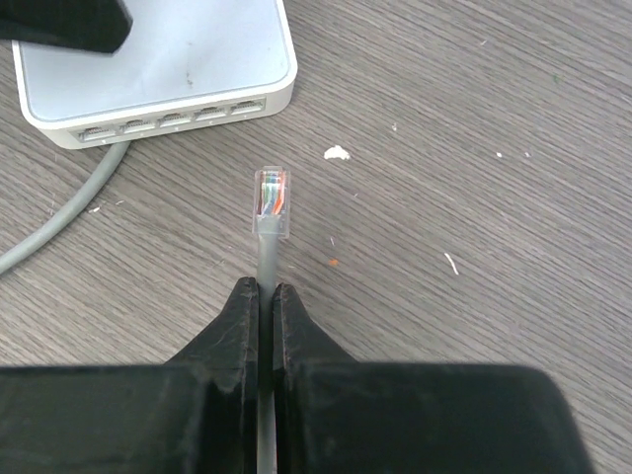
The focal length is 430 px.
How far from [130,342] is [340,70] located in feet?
0.47

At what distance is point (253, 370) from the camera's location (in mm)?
77

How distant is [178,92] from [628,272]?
19.0 cm

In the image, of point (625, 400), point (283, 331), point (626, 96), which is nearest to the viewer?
point (283, 331)

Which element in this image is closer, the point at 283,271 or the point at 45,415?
the point at 45,415

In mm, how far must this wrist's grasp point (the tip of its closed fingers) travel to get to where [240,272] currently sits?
28

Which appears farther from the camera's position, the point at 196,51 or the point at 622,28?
the point at 622,28

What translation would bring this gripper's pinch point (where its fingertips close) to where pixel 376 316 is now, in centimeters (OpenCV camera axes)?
(4.0, 1.2, 2.4)

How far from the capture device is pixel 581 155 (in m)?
0.19

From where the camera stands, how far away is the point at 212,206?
0.18m

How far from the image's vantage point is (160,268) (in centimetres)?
17.0

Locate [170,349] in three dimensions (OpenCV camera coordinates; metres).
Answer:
(-0.058, 0.045, 0.165)

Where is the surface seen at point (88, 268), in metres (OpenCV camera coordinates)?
(-0.094, 0.013, 0.169)

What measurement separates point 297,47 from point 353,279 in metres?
0.10

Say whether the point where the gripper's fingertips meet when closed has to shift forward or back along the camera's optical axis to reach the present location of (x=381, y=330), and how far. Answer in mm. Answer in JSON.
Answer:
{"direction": "forward", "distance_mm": 23}

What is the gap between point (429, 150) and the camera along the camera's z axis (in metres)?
0.18

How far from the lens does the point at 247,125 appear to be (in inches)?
7.17

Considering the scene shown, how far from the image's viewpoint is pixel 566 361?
0.17 m

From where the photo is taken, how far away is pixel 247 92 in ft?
0.52

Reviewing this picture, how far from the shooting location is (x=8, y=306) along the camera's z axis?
0.16 meters

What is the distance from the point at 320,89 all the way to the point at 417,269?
8.7 cm

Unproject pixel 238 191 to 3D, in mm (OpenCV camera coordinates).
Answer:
(-33, -19, 177)

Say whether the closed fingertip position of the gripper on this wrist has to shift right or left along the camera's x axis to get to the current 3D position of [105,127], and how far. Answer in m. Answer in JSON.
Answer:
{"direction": "left", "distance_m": 0.065}

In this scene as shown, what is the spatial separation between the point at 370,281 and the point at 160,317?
0.282ft

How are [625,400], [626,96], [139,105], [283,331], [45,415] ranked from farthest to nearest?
[626,96]
[625,400]
[139,105]
[283,331]
[45,415]

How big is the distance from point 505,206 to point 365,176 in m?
0.06
